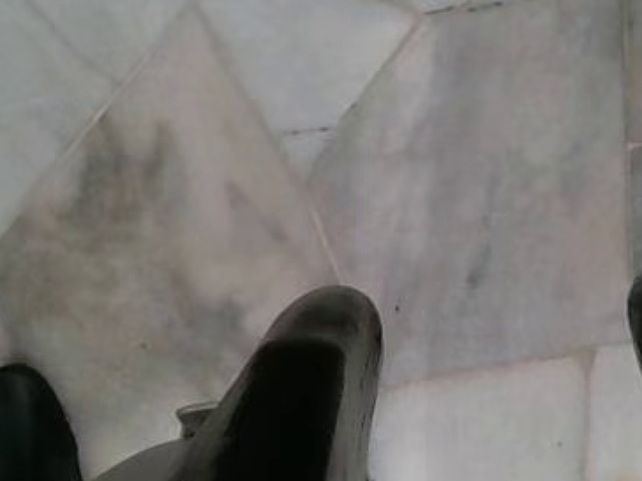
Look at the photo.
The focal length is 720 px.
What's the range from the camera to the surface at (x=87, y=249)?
The surface at (x=87, y=249) lies at roughly 0.649 m from the camera.
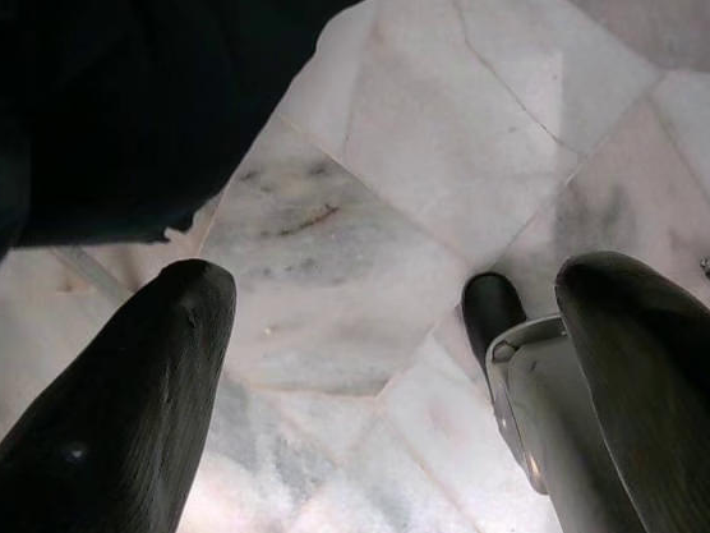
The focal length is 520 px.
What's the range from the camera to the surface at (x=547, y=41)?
The surface at (x=547, y=41) lies at roughly 0.575 m from the camera.
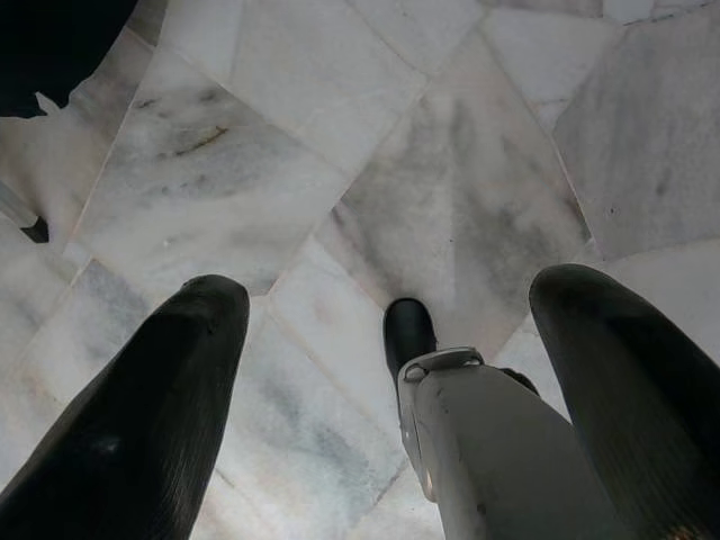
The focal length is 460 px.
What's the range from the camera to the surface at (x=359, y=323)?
The surface at (x=359, y=323) lies at roughly 0.634 m from the camera.
